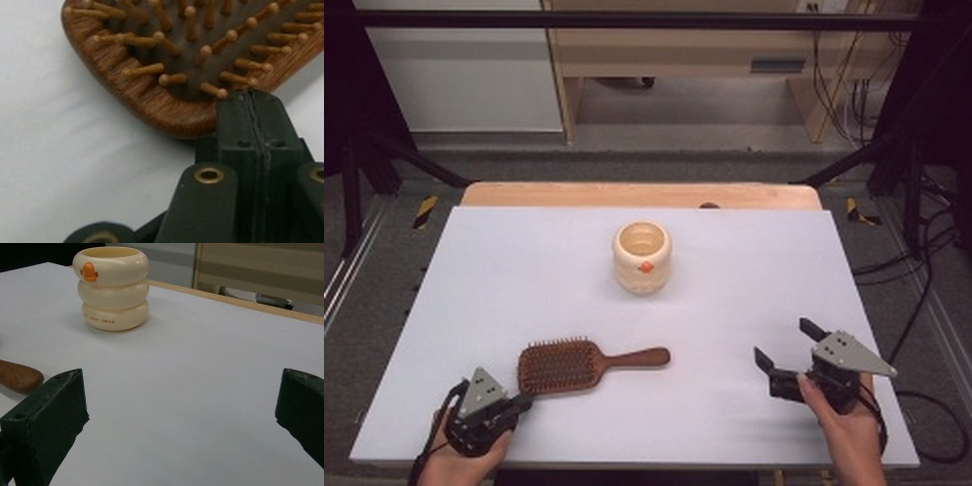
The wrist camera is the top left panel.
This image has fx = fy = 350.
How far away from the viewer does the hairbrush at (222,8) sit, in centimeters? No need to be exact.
11 centimeters.
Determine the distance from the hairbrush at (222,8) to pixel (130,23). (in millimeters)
30 millimeters.
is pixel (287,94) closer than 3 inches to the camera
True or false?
False.
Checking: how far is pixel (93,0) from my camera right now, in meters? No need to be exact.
0.12 meters.
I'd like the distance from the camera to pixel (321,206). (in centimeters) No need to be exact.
6 centimeters.
